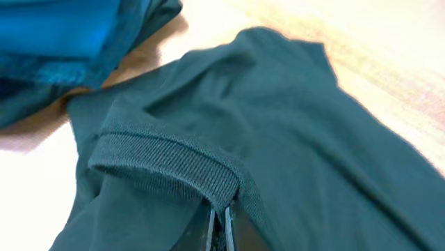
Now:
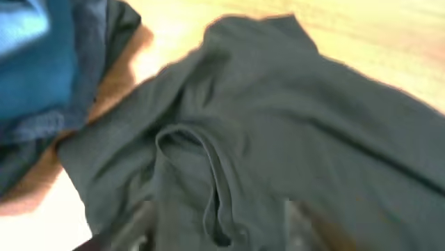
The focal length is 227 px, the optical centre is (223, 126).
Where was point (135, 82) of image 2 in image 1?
[159, 63]
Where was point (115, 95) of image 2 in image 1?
[137, 68]
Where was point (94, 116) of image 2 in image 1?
[112, 81]
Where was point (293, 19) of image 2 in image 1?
[322, 50]
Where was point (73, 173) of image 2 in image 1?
[77, 125]
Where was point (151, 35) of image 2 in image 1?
[186, 26]
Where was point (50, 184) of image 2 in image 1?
[51, 132]
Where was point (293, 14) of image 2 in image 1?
[322, 45]
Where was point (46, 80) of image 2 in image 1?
[82, 32]
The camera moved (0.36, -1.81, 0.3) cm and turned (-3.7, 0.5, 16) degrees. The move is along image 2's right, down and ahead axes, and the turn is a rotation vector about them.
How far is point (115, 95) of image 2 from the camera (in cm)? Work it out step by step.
Same point in image 1: (137, 68)
Lens distortion: small
Without the rotation = (137, 68) rotated by (3.7, -0.5, -16) degrees = (118, 79)
Disparity in y = 79 - 95 = -16 px
Pixels from centre = 79 - 126 = -47 px
Depth = (focal length · move down - pixels from centre · move ahead) / disparity = (227 · (-1.81) - (-47) · 0.3) / (-16) = (-410.87 - (-14.1)) / (-16) = -396.77 / (-16) = 24.8 cm
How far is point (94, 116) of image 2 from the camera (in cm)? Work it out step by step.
Same point in image 1: (112, 81)
Lens distortion: small
Without the rotation = (112, 81) rotated by (3.7, -0.5, -16) degrees = (98, 99)
Disparity in y = 99 - 116 = -17 px
Pixels from centre = 99 - 126 = -27 px
Depth = (focal length · move down - pixels from centre · move ahead) / disparity = (227 · (-1.81) - (-27) · 0.3) / (-17) = (-410.87 - (-8.1)) / (-17) = -402.77 / (-17) = 23.7 cm
